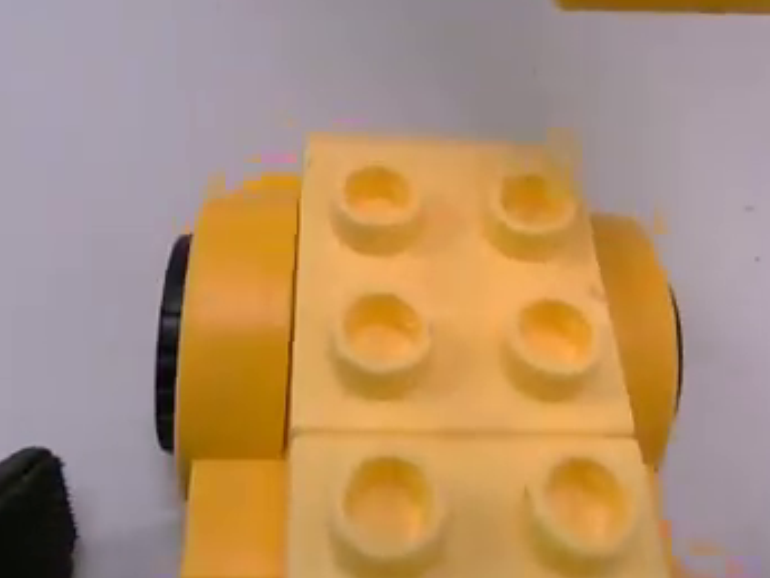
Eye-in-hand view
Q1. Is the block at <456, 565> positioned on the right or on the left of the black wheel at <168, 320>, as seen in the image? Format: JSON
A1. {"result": "right"}

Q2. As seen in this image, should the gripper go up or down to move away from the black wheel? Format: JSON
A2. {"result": "down"}

